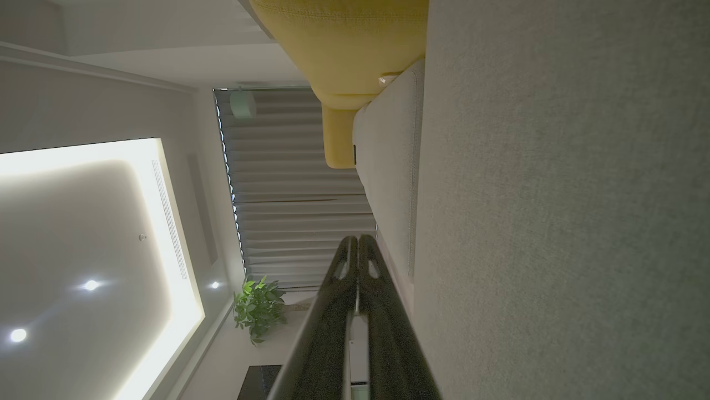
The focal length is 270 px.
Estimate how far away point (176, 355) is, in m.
2.594
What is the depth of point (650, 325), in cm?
10.5
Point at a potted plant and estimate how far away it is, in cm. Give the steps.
Pixel: (257, 300)
Edge pixels: (236, 326), (280, 290)
Span in the image = √((280 − 236)² + (326 − 290)²) = 57 px
Real span ≈ 72.1 cm
Distance from the camera = focal length × real span ÷ span in the image = 270 × 72.1 ÷ 57 = 341.5 cm
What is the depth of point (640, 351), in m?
0.108
